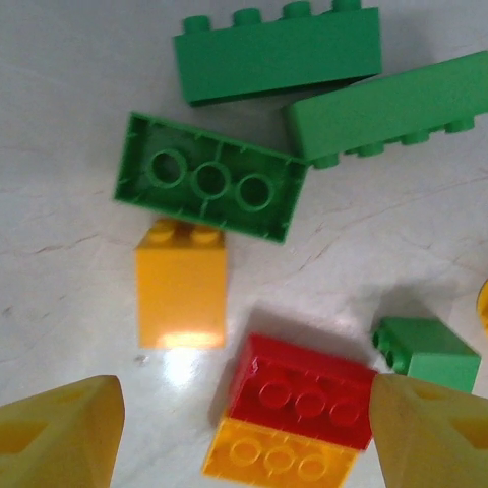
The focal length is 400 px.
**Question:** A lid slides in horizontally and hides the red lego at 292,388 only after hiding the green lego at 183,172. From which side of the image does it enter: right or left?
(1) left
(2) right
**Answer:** (1)

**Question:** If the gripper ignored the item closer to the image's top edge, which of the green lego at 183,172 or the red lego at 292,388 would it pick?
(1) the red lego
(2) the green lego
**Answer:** (1)

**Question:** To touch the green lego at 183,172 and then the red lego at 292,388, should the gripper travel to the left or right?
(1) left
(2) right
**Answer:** (2)

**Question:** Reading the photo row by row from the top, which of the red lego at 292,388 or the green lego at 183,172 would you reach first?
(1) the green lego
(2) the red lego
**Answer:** (1)

